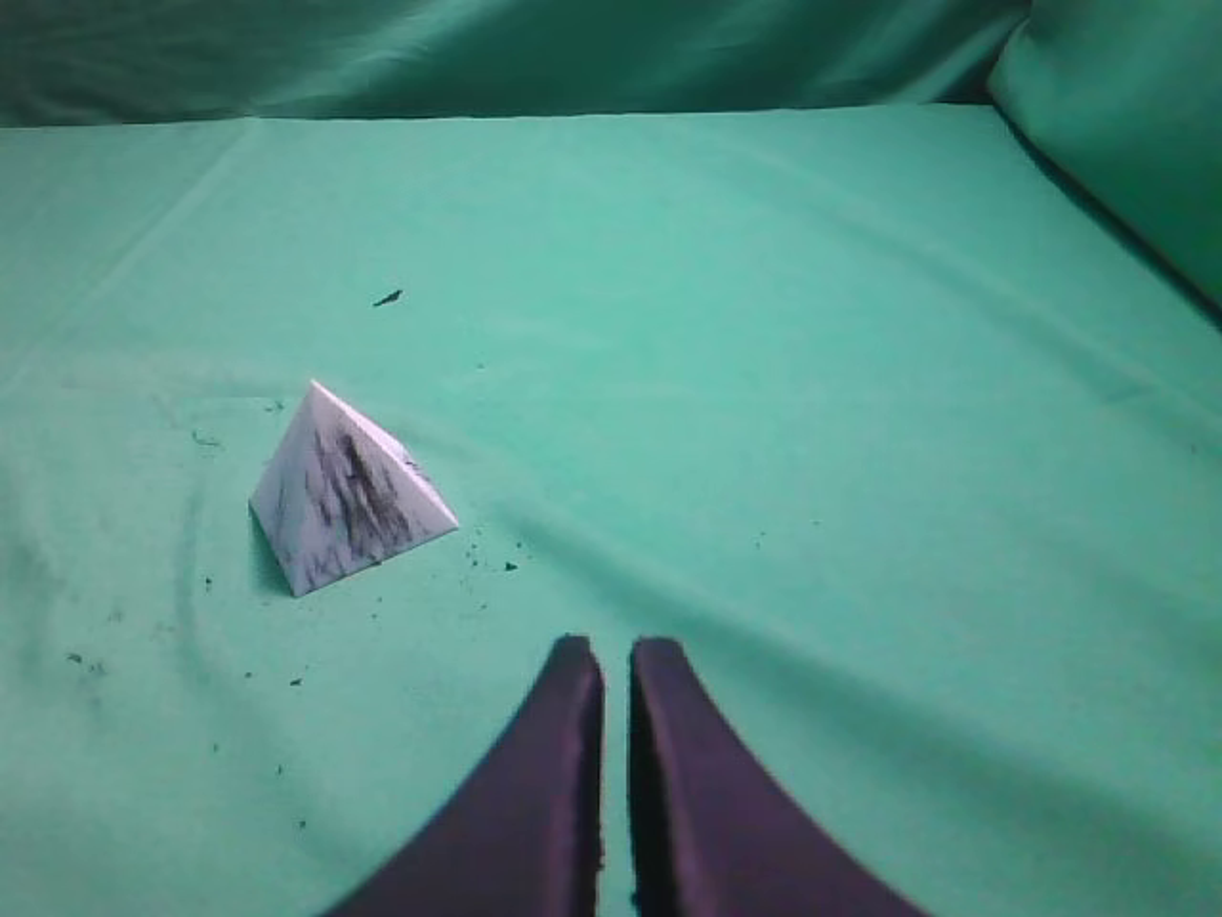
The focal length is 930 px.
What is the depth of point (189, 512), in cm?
35.4
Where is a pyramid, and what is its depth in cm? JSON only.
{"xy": [340, 501], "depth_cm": 32.5}
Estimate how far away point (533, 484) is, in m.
0.36
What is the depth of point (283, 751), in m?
0.27
